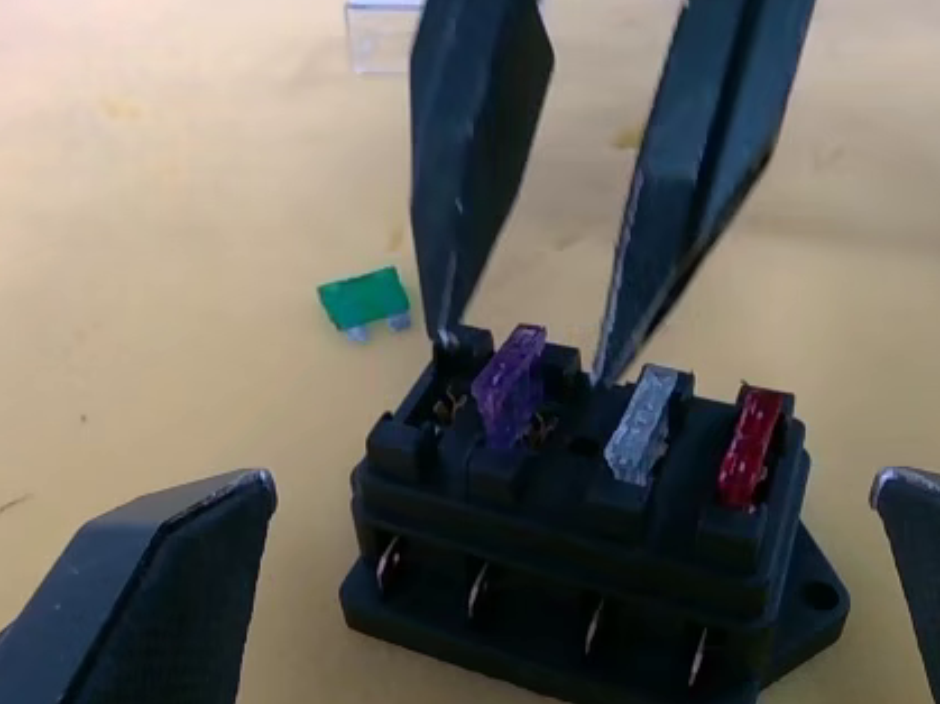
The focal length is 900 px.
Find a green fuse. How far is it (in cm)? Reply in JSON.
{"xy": [364, 301], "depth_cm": 20.0}
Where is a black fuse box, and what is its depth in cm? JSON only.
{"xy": [582, 566], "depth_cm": 12.2}
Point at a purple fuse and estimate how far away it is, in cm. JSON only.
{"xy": [510, 382], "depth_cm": 12.8}
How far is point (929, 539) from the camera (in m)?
0.090
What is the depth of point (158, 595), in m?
0.072
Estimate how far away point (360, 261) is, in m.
0.218
